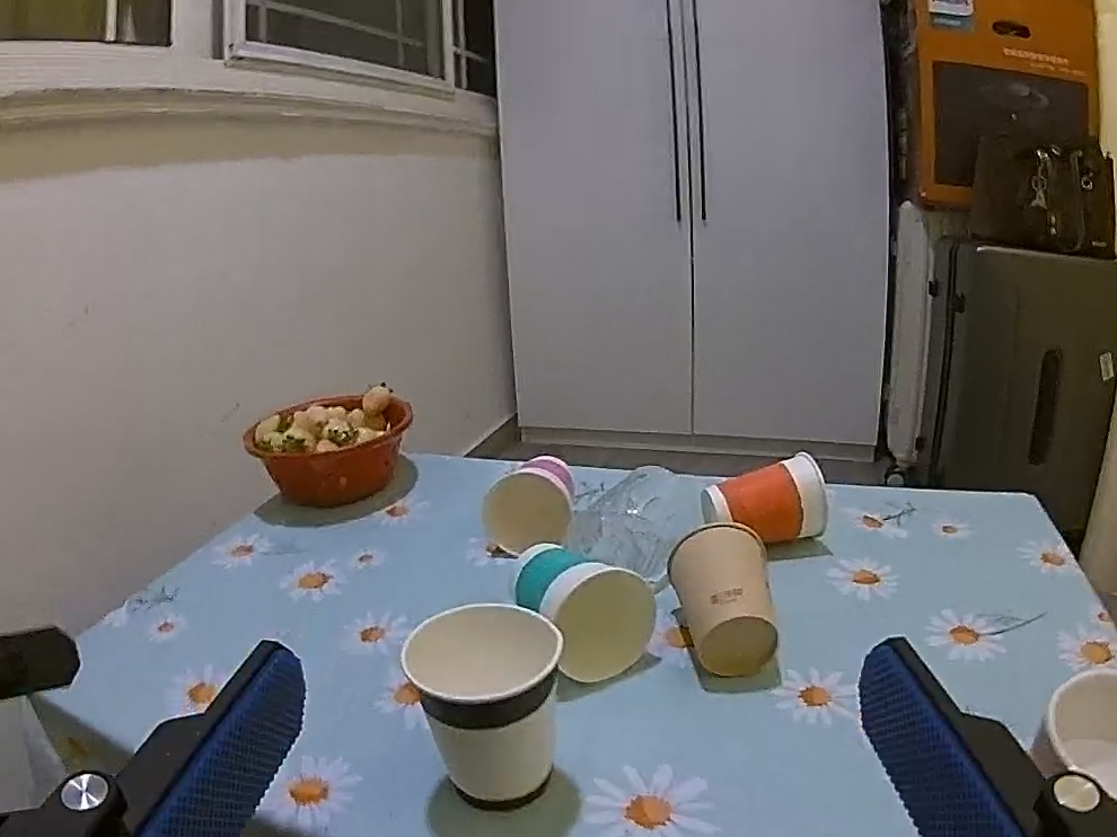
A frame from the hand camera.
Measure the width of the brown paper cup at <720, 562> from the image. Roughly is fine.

6 cm

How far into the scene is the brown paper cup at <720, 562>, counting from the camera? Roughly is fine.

44 cm

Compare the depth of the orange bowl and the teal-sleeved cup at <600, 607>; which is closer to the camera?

the teal-sleeved cup

